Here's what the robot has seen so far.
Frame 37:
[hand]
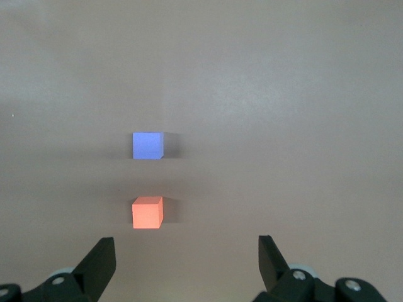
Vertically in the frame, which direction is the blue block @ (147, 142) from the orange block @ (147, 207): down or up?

Up.

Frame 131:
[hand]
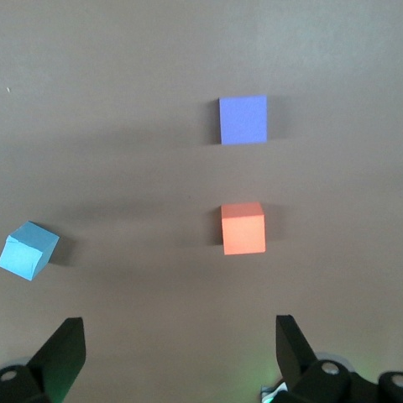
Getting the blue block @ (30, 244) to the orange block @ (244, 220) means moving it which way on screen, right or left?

Right.

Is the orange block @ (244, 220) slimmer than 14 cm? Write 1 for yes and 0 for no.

1

